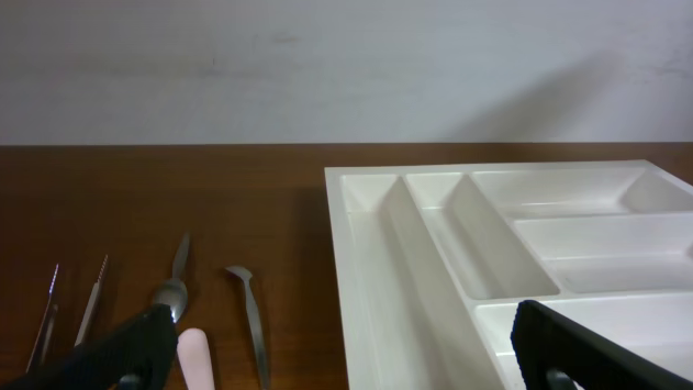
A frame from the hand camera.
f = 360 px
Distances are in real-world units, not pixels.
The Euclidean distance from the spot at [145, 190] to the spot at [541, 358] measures 503 mm.
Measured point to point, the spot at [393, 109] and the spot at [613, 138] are 429 mm apart.
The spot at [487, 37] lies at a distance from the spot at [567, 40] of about 133 mm.
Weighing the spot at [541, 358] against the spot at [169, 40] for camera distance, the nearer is the spot at [541, 358].
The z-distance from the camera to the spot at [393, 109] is 601 mm.
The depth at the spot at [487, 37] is 553 mm.
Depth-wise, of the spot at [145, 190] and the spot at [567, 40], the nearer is the spot at [145, 190].
